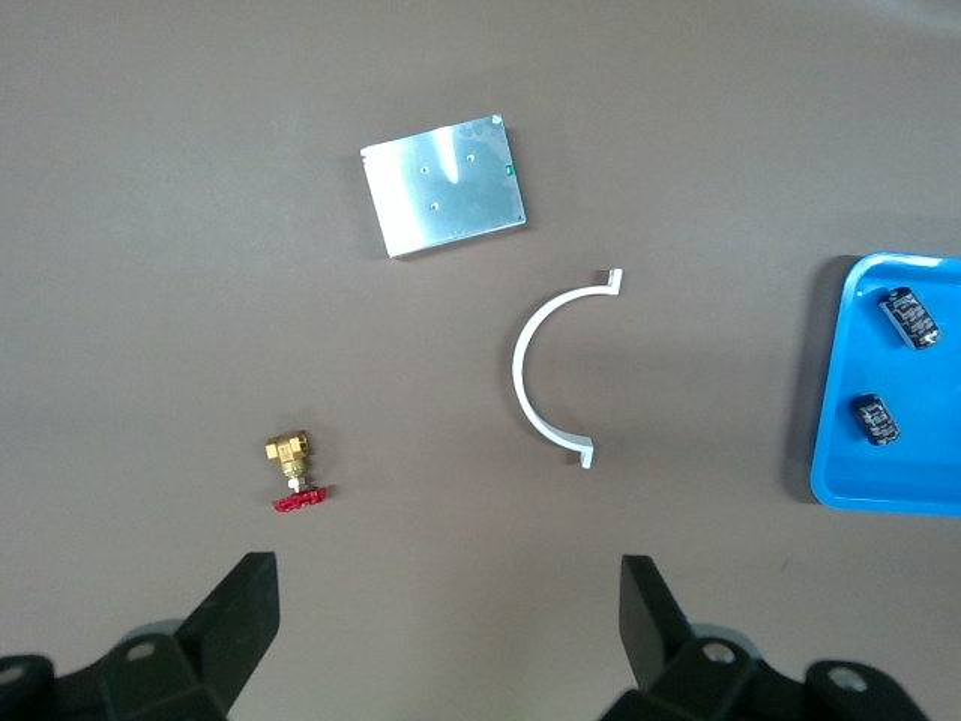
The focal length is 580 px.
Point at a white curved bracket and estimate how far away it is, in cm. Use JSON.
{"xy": [578, 443], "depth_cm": 58.3}
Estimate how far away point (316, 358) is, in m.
0.58
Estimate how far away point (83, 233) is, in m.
0.55
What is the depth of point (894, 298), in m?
0.57
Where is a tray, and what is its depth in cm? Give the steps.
Pixel: (912, 473)
Edge pixels: (885, 253), (885, 511)
Size in pixels = 511 - 253 = 258 px
Real size ~ 26.6 cm
Distance = focal length * real size / size in pixels = 580 * 26.6 / 258 = 59.8 cm
